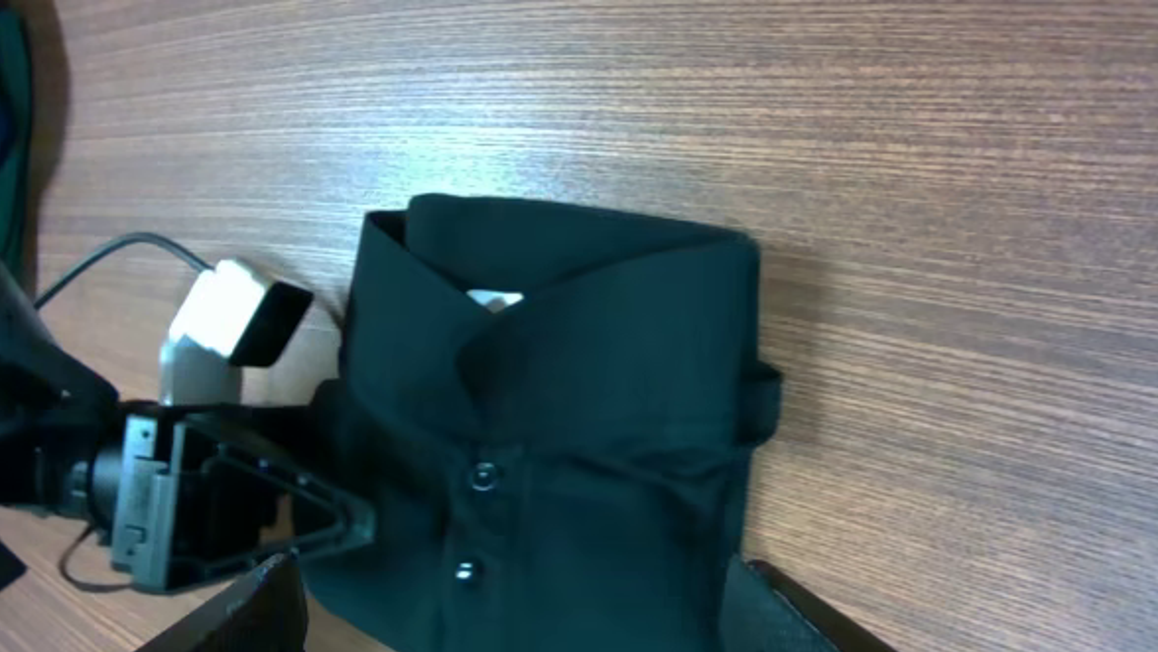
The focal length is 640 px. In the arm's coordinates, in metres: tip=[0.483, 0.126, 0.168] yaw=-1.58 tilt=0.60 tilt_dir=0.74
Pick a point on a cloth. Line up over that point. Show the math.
Cloth: at (546, 424)
Spot straight below the gripper: (701, 453)
Gap right in the image: about -0.059 m
Gap up in the image: about 0.007 m
Image right, in the arm's axes = (cos(yaw), sin(yaw)) = (cos(-1.58), sin(-1.58)) = (-0.009, -1.000)
Image up, in the arm's axes = (-sin(yaw), cos(yaw)) = (1.000, -0.009)
Move = gap right * image right + gap up * image up = -0.059 * (-0.009, -1.000) + 0.007 * (1.000, -0.009) = (0.008, 0.059) m
New position = tip + move = (0.483, 0.126) + (0.008, 0.059) = (0.491, 0.185) m
Distance to move = sqrt(0.008^2 + 0.059^2) = 0.060 m
Lined up before moving (within 0.02 m)? 0.060 >= 0.02, so no
